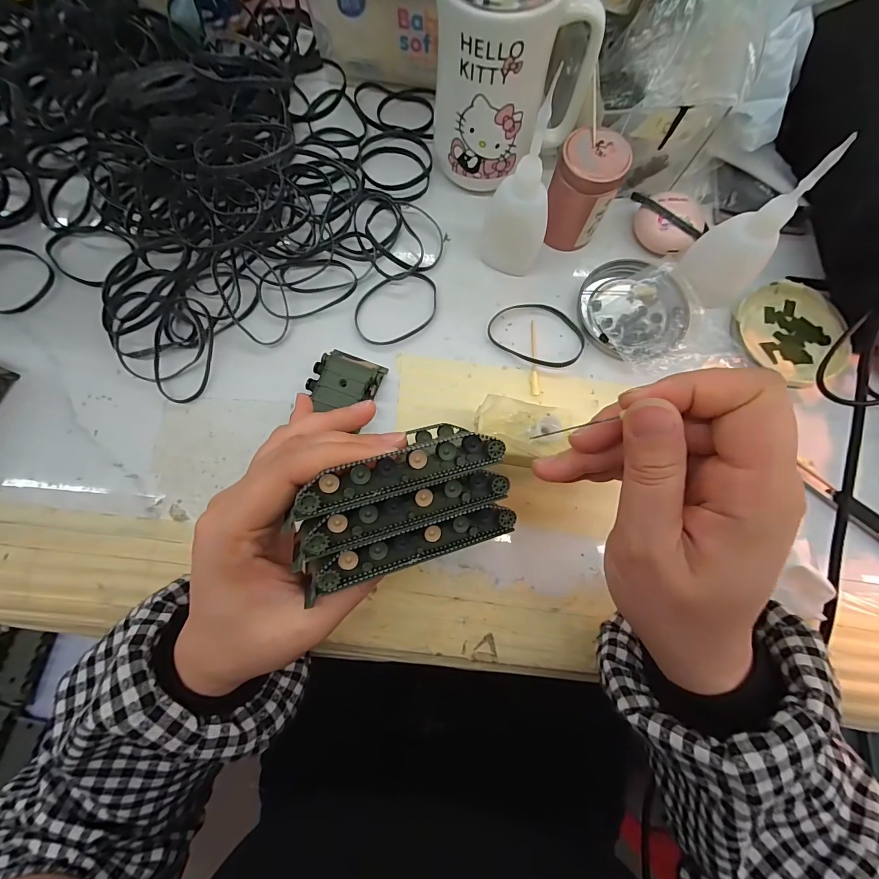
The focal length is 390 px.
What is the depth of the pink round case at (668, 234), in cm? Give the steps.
Edges: (632, 224), (706, 224)
Actual size ≈ 5.6 cm
Apparent size = 706 - 632 = 74 px
Distance from the camera = focal length · actual size / apparent size = 390 · 5.6 / 74 = 29.5 cm
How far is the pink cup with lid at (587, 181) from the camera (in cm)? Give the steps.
Edges: (609, 128), (552, 248)
Actual size ≈ 9.5 cm
Apparent size = √((609 - 552)² + (248 - 128)²) = 133 px
Distance from the camera = focal length · actual size / apparent size = 390 · 9.5 / 133 = 27.9 cm
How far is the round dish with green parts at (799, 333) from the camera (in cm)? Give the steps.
Edges: (762, 286), (813, 386)
Actual size ≈ 8.2 cm
Apparent size = √((813 - 762)² + (386 - 286)²) = 112 px
Distance from the camera = focal length · actual size / apparent size = 390 · 8.2 / 112 = 28.6 cm
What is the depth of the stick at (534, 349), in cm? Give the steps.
Edges: (530, 321), (535, 397)
Actual size ≈ 5.5 cm
Apparent size = √((535 - 530)² + (397 - 321)²) = 76 px
Distance from the camera = focal length · actual size / apparent size = 390 · 5.5 / 76 = 28.2 cm
